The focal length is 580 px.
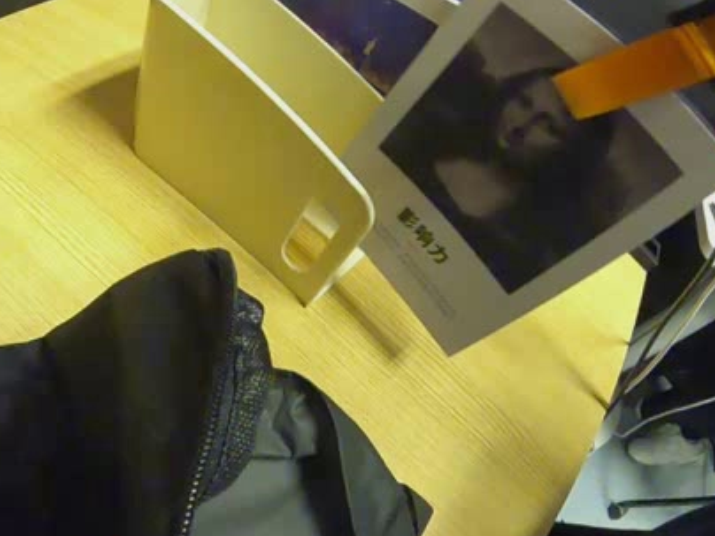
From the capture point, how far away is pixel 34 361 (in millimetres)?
290

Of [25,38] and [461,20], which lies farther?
[25,38]

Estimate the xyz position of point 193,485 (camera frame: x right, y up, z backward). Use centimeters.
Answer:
(-3.4, -5.6, -11.5)

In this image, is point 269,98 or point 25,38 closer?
point 269,98

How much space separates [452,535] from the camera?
1.333ft

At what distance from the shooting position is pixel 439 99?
0.30 m

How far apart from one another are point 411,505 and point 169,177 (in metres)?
0.35

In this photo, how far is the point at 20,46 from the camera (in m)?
0.49

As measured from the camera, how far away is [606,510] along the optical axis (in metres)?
1.39

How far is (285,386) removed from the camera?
1.143 feet

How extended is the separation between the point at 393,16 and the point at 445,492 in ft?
1.33

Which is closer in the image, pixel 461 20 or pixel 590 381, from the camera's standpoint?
pixel 461 20

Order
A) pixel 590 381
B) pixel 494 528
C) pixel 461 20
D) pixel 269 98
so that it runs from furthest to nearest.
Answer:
1. pixel 590 381
2. pixel 494 528
3. pixel 269 98
4. pixel 461 20

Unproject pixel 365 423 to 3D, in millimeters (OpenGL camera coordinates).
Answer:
(11, -132, -420)

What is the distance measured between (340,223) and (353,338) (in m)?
0.13

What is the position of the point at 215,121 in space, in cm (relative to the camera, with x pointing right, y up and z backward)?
(-9.5, 12.1, -38.7)

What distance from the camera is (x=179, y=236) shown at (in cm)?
44.0

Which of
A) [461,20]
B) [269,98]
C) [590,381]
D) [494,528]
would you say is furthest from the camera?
[590,381]

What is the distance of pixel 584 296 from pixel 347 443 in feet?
1.39

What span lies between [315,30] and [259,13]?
0.05 meters

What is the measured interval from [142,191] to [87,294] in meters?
0.12

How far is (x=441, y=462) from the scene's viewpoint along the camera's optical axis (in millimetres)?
436

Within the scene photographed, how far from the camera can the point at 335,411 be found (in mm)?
356
